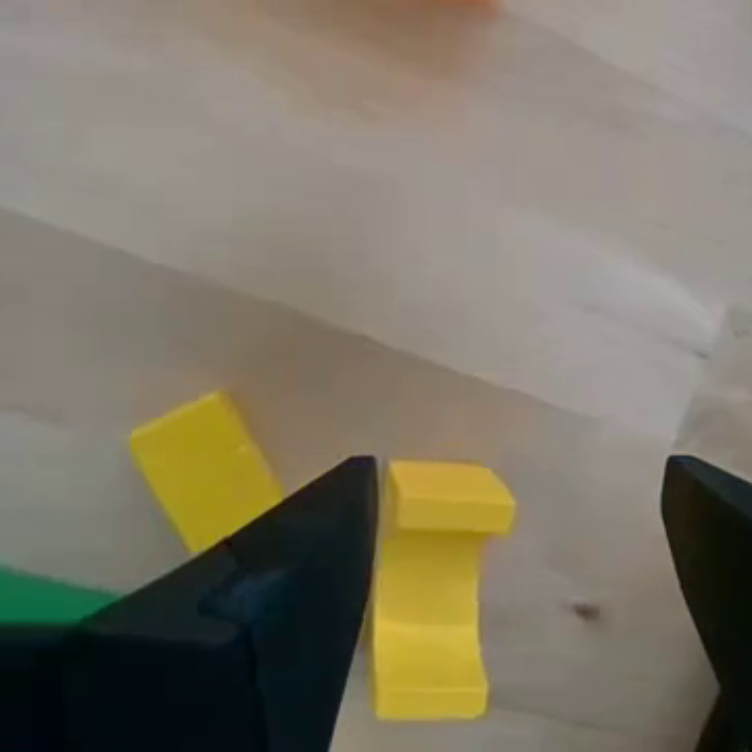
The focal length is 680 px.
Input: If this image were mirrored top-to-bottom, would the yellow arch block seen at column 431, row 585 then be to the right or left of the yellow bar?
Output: right
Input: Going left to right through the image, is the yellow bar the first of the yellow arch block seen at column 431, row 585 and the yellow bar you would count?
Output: yes
